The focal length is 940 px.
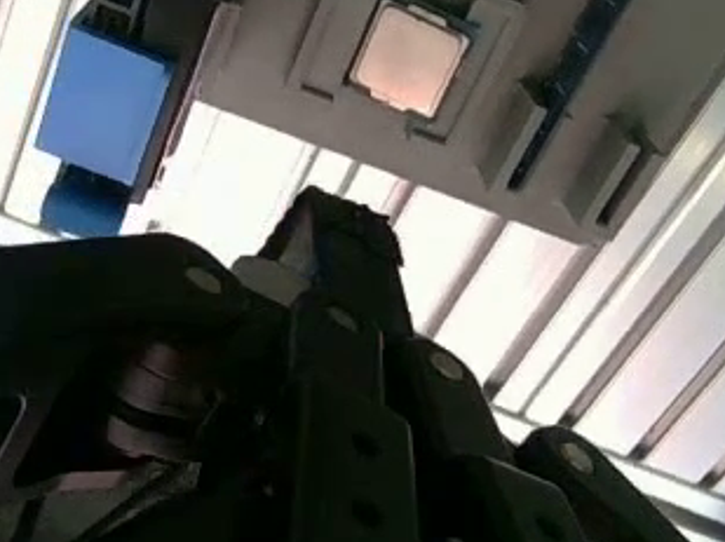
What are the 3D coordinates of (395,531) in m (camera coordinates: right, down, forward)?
(0.003, 0.023, 0.083)

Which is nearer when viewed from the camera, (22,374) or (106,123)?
(22,374)

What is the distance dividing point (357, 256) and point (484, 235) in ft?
0.76

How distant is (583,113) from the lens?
13.48 inches

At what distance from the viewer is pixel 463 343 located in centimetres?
40.2

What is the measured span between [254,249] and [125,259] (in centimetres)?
26.9

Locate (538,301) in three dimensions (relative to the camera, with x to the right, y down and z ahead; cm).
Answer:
(7.2, 1.3, 39.4)

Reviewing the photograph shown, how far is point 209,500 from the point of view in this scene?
3.36 inches

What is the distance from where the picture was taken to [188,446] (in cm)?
10.9

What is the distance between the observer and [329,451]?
0.09 m

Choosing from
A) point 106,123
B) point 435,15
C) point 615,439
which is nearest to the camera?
point 106,123

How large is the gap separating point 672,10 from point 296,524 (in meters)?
0.29

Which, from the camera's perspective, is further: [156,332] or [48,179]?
[48,179]

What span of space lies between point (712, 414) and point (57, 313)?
1.270 ft

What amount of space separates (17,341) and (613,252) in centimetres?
32.6

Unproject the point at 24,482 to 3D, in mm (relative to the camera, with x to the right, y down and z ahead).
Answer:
(-38, 23, 100)

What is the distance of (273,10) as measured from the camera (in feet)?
1.04

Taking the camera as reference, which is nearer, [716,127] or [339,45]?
[339,45]

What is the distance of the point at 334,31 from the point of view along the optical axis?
1.037ft

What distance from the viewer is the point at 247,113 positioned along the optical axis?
13.27 inches

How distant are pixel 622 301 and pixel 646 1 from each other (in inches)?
4.96

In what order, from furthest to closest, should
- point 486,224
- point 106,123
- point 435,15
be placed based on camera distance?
point 486,224 > point 435,15 > point 106,123

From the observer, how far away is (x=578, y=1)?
323 mm
